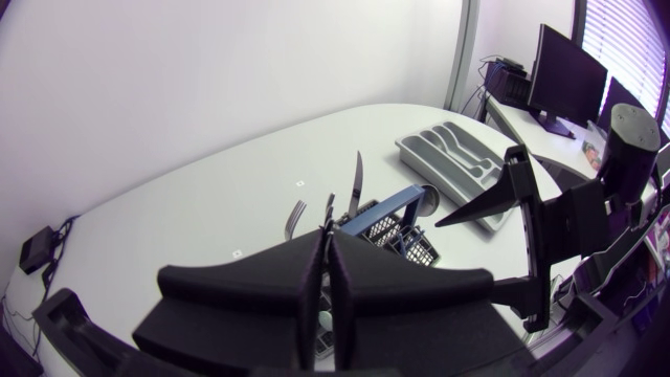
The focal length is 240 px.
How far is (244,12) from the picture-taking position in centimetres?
50.5

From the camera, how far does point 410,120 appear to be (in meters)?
0.833

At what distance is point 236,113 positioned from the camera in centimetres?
67.5

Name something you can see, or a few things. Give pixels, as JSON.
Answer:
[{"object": "knife", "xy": [357, 179]}]

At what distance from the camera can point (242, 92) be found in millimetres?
648

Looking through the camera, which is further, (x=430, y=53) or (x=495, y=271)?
(x=430, y=53)

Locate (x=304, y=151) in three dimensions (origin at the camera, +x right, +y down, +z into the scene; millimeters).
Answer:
(-61, -57, 688)

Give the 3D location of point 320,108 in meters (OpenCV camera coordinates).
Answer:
(-0.016, -0.229, 0.849)

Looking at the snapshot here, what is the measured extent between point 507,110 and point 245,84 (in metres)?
1.291

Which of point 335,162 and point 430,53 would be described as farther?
point 430,53

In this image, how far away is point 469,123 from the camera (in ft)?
2.773

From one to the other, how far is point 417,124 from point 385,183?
0.364m

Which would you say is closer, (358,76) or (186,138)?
(186,138)

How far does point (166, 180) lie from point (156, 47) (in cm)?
38.0

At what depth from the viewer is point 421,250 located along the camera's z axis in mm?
312

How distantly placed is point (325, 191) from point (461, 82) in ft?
2.534

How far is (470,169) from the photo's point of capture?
0.581m

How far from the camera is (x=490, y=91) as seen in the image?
44.47 inches
